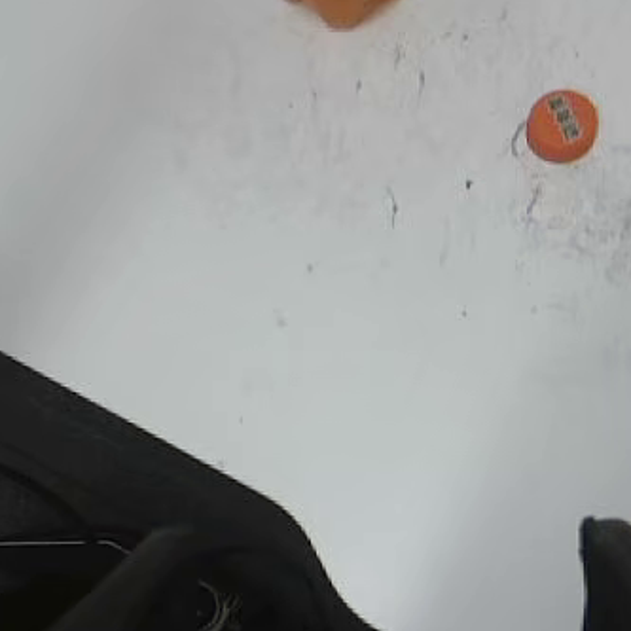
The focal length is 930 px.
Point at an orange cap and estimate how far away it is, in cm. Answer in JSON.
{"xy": [565, 120], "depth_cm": 39.3}
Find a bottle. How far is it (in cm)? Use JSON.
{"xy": [345, 14], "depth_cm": 41.3}
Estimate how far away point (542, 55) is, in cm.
41.3
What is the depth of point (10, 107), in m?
0.427
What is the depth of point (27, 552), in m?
1.093
